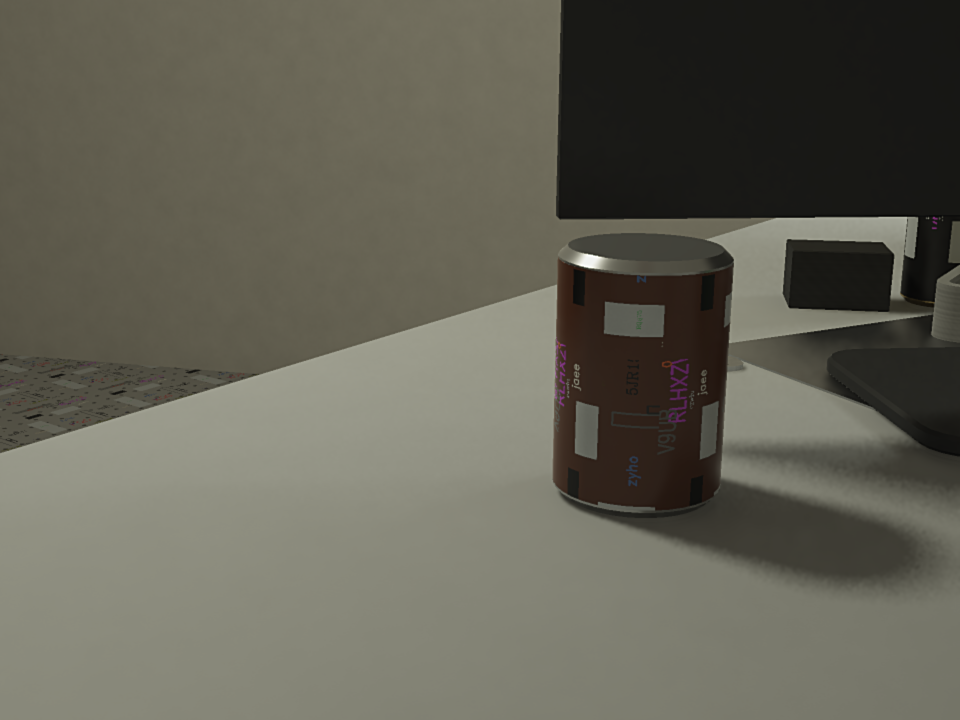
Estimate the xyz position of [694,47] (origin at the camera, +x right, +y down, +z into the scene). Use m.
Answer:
(0.104, -0.152, 0.631)

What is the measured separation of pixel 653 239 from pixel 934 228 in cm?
43.1

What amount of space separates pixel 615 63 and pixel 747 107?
70 millimetres

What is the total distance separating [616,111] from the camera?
63.5 cm

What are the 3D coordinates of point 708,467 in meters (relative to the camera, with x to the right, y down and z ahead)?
(0.097, 0.046, 0.549)

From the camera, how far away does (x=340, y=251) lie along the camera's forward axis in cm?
365.7

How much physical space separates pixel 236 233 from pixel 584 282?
3290 millimetres

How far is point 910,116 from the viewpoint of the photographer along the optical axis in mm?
651

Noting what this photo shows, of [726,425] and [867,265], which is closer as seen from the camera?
[726,425]

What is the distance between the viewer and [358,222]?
362.2 centimetres

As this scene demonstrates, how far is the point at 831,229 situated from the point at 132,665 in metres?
0.97

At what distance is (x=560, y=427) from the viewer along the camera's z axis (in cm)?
55.8

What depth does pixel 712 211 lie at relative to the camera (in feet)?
2.15

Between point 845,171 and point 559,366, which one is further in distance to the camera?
point 845,171

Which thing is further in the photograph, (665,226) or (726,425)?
(665,226)

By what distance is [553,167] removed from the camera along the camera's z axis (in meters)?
3.46

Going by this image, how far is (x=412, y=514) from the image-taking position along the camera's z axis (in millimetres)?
548
